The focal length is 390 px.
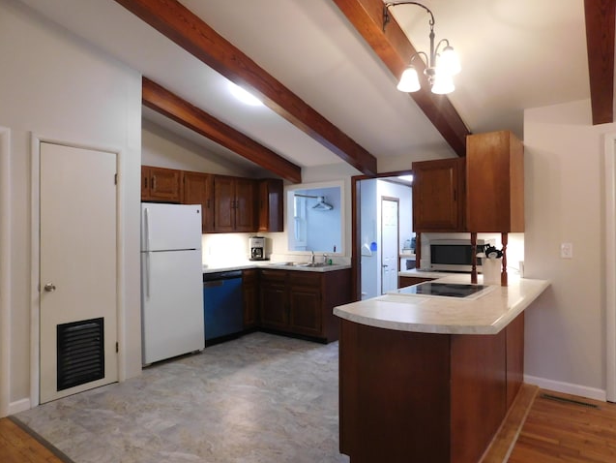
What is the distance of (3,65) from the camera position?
2.82m

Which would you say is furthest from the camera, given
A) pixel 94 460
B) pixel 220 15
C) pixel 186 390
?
pixel 186 390

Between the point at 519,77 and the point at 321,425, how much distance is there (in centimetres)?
284

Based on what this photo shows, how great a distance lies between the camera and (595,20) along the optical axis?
202 centimetres

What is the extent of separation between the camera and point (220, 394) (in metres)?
3.15

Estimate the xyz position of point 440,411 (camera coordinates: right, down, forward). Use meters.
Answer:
(0.58, 0.78, 1.71)

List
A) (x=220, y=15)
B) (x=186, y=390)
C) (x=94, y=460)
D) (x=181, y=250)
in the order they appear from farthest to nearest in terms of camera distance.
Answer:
(x=181, y=250), (x=186, y=390), (x=220, y=15), (x=94, y=460)

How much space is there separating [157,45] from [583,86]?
3299mm

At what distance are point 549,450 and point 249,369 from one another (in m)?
2.43

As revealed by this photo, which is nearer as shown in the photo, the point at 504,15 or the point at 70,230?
the point at 504,15

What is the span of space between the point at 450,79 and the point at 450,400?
1.66 meters

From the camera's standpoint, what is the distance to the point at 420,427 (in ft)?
5.79

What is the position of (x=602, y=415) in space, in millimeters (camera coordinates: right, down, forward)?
(2071, 1287, 2757)

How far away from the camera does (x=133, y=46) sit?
3272mm

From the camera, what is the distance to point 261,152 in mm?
4968

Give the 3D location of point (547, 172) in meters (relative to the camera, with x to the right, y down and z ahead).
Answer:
(1.94, -0.47, 3.18)

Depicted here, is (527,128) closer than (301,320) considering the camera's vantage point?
Yes

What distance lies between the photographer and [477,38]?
8.33ft

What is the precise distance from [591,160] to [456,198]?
1.08m

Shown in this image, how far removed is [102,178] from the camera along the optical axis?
336 centimetres

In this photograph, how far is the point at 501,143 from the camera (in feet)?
9.23

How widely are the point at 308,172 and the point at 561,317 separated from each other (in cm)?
337

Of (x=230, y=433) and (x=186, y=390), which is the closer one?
(x=230, y=433)
